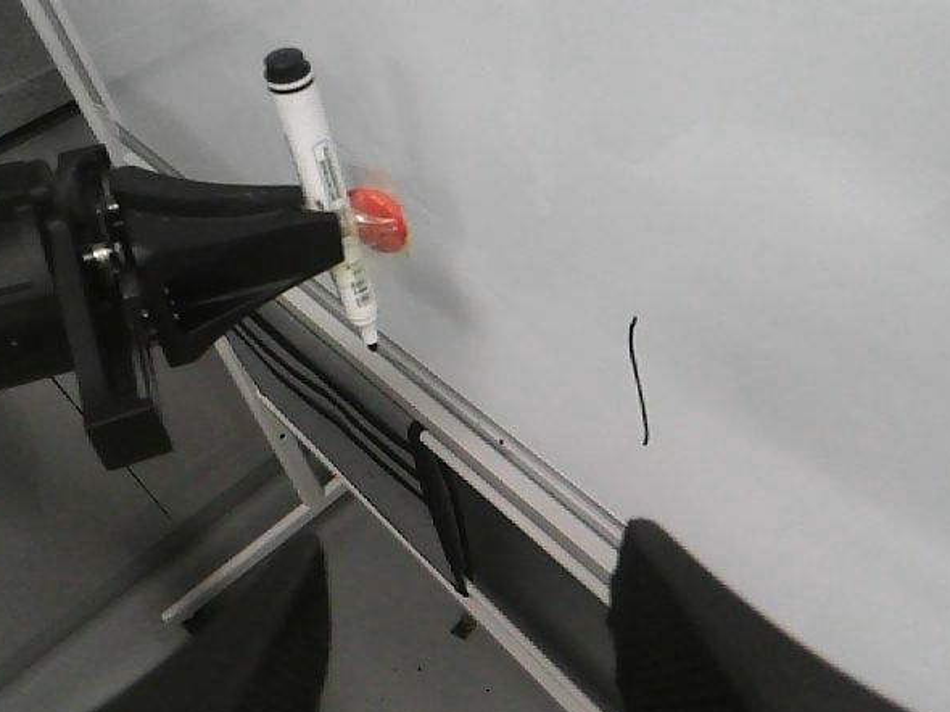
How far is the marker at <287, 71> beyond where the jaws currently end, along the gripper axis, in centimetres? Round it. 16 centimetres
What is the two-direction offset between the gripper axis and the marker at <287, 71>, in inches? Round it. left: 2 inches and up: 3 inches
